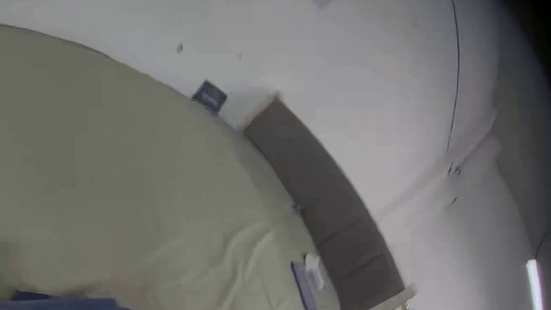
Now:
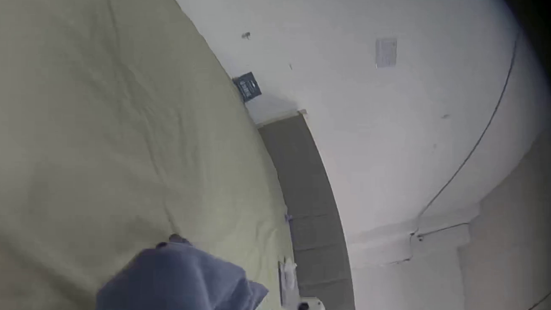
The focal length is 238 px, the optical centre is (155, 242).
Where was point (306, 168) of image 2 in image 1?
[300, 150]
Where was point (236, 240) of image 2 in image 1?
[160, 262]
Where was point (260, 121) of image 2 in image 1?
[240, 124]
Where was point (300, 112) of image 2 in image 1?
[275, 96]
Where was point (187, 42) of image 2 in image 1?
[98, 85]
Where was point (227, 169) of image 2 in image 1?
[145, 190]
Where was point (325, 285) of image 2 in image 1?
[363, 269]
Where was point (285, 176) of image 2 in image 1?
[282, 168]
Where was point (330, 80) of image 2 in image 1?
[287, 51]
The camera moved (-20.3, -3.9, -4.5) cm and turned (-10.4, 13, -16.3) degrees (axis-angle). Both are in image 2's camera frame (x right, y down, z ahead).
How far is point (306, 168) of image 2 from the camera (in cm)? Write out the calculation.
Same point in image 1: (300, 150)
Lens distortion: too large to triangulate
Estimated depth ≈ 104.5 cm
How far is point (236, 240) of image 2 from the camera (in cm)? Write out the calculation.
Same point in image 1: (160, 262)
Lens distortion: small
With the camera's turn undone = (160, 262) rotated by (10.4, -13, 16.3) degrees = (106, 212)
Shift in x = 106 − 236 = -130 px
Pixels from centre = 106 − 155 = -49 px
Depth = (focal length × move right − pixels from centre × move ahead) / shift = (238 × (-20.3) − (-49) × (-4.5)) / (-130) = (-4831.4 − 220.5) / (-130) = -5051.9 / (-130) = 38.9 cm
